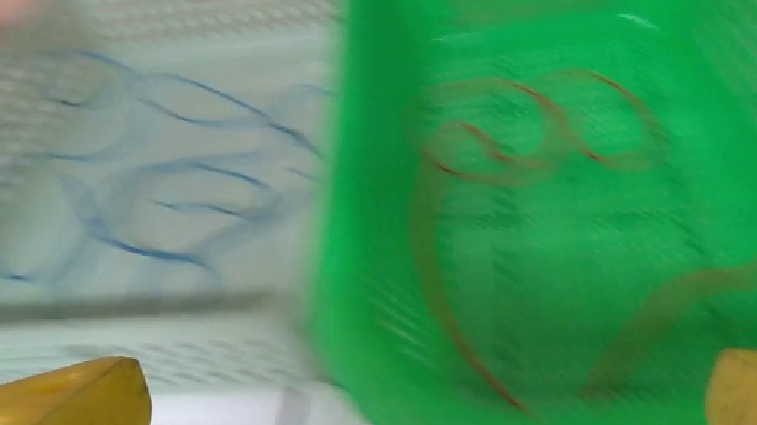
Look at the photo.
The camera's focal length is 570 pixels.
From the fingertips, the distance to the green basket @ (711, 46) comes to 13.6 inches.
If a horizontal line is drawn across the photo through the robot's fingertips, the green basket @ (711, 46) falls above it.
